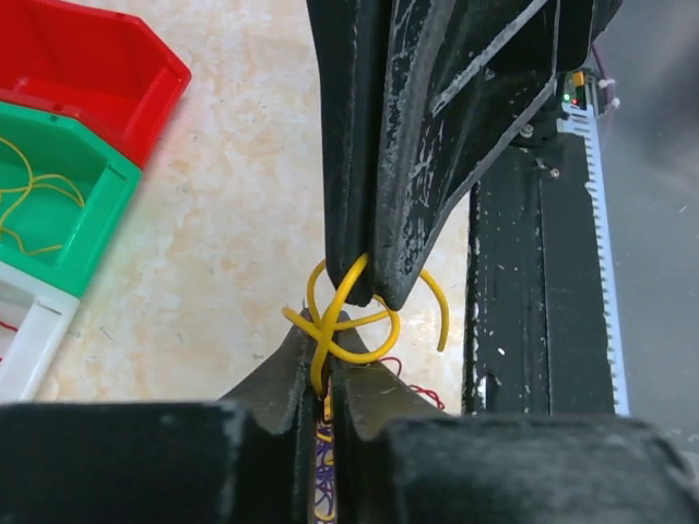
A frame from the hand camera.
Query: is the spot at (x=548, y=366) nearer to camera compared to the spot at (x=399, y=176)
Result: no
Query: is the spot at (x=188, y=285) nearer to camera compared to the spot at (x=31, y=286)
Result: no
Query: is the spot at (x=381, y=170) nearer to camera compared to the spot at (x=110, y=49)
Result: yes
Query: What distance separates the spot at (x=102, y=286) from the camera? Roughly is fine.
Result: 38 cm
